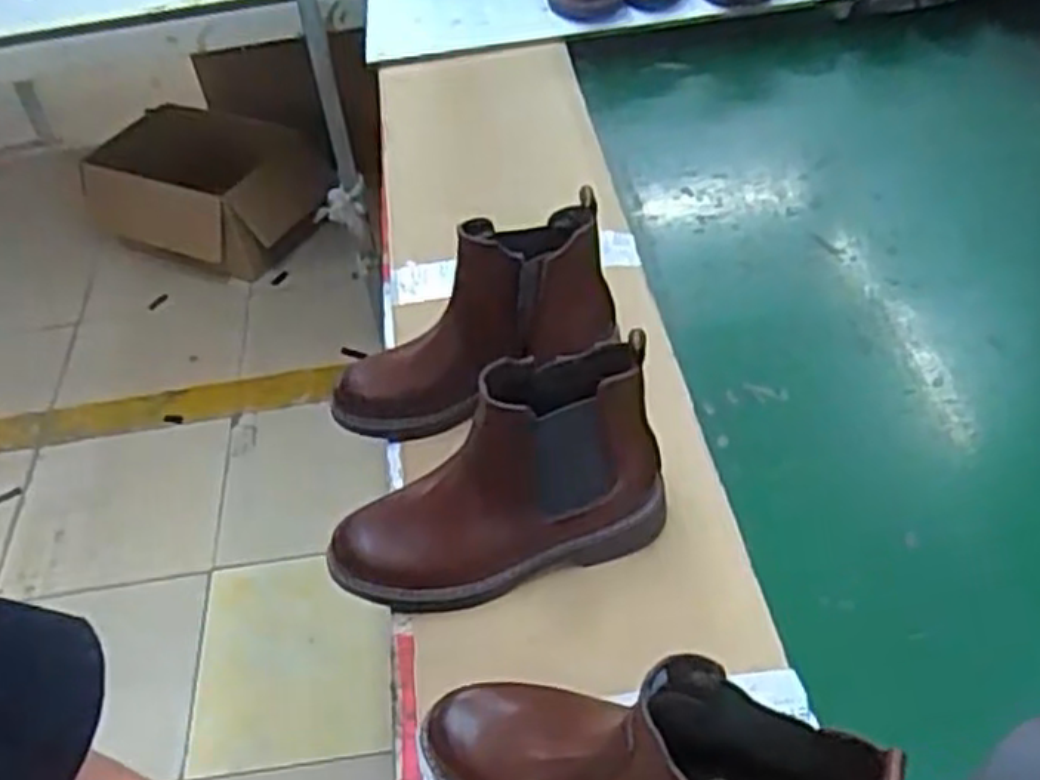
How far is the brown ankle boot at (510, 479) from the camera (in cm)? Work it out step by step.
Edge pixels: (328, 545), (655, 436)
Real size ≈ 24.0 cm
Size in the image = √((655 - 328)² + (545 - 436)²) = 345 px
Focal length ≈ 990 px
Distance = focal length × real size / size in the image = 990 × 24.0 / 345 = 68.9 cm
